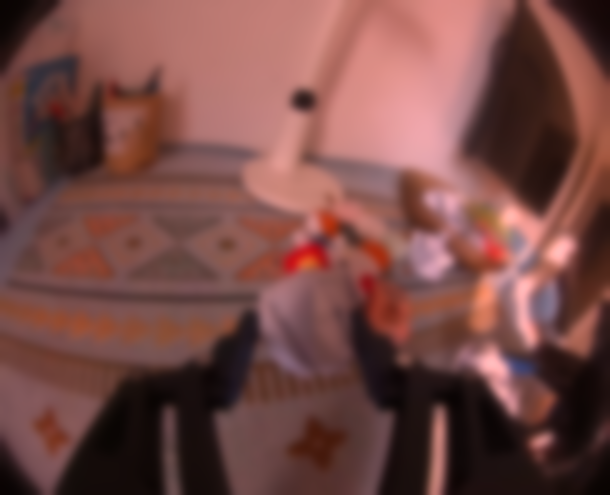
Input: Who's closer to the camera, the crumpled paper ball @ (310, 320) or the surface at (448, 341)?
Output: The crumpled paper ball @ (310, 320).
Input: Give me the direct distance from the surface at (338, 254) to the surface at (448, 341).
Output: Approximately 16.7 cm.
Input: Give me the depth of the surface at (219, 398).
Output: Approximately 6.3 cm.
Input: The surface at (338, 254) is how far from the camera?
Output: Approximately 21.1 cm.
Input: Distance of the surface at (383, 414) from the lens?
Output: Approximately 14.5 cm.
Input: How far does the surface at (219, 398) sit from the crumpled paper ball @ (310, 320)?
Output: Approximately 5.1 cm.
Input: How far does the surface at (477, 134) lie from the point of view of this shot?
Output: Approximately 34.1 cm.
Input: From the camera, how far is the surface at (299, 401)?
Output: Approximately 14.1 cm.
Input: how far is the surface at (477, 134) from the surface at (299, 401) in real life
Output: Approximately 55.1 cm.
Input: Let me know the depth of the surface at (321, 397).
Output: Approximately 14.7 cm.
